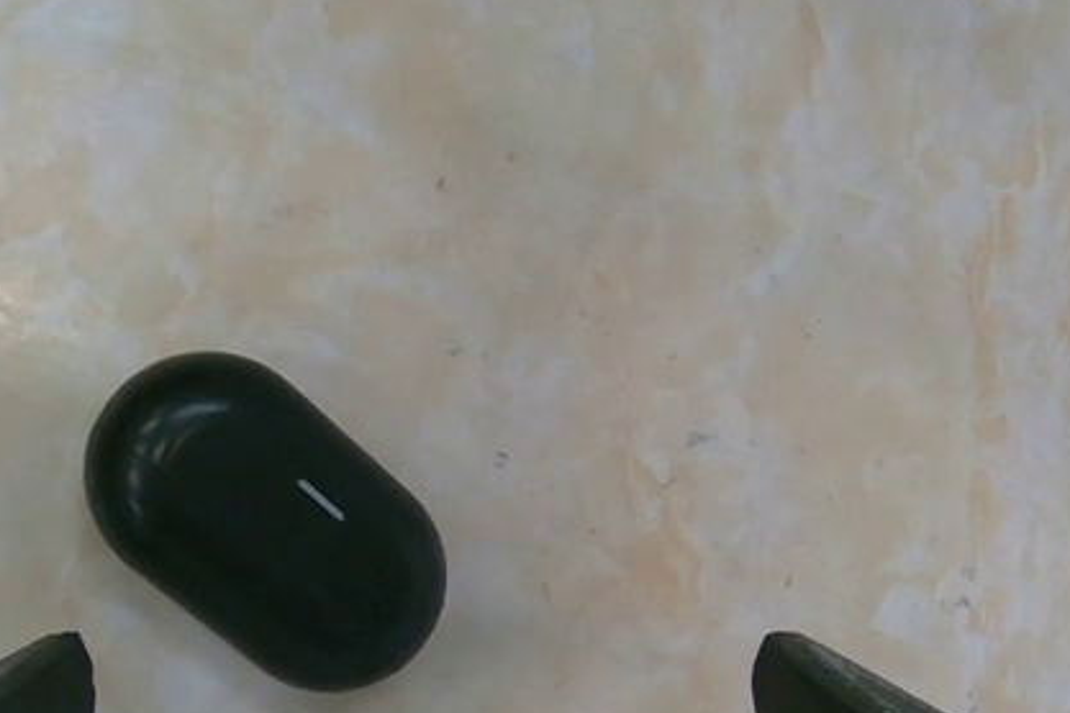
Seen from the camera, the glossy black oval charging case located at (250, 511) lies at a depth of 17.5 cm.
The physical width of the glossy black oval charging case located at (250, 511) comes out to 3.8 cm.
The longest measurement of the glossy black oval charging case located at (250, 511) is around 6.5 cm.
